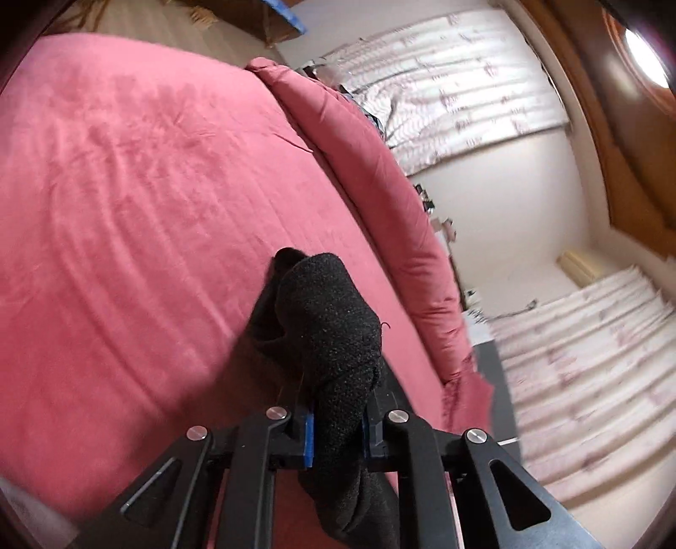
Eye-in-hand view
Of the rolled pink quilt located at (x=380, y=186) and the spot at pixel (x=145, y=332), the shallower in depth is the spot at pixel (x=145, y=332).
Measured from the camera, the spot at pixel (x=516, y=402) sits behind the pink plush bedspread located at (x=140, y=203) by 112.1 cm.
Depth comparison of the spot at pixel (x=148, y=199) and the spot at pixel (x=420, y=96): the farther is the spot at pixel (x=420, y=96).
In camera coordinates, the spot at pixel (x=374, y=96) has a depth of 183.9 cm.
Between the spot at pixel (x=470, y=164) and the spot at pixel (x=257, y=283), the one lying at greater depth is the spot at pixel (x=470, y=164).
